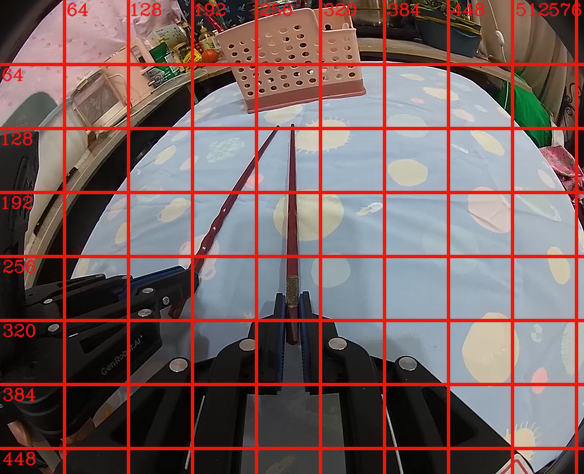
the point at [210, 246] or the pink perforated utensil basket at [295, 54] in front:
the point at [210, 246]
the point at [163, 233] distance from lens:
20.3 cm
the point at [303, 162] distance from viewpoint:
20.3 cm
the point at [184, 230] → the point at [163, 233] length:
3.0 cm
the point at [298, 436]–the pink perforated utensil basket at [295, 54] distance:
38.0 cm
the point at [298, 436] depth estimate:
9.0 cm
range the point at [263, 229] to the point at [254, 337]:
10.1 cm
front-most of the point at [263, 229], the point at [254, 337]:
the point at [254, 337]
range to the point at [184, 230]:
19.7 cm
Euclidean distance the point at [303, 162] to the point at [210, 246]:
11.3 cm
